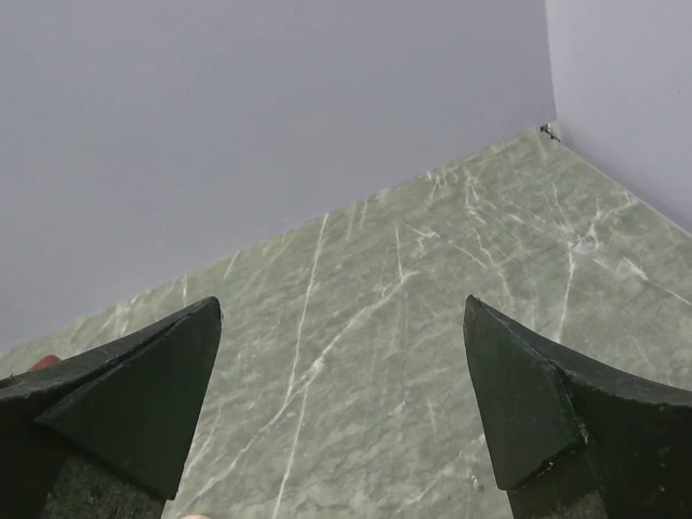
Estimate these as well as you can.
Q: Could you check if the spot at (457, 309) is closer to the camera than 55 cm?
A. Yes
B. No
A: A
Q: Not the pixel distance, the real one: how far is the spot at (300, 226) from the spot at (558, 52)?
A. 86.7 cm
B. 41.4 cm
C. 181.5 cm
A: B
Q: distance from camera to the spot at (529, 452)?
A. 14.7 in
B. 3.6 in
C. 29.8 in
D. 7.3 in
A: B
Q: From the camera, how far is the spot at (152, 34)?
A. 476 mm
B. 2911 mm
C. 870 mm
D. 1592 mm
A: A
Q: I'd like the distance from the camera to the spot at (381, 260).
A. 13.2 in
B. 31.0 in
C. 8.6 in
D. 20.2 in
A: D
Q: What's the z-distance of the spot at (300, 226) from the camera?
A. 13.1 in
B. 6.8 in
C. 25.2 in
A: C
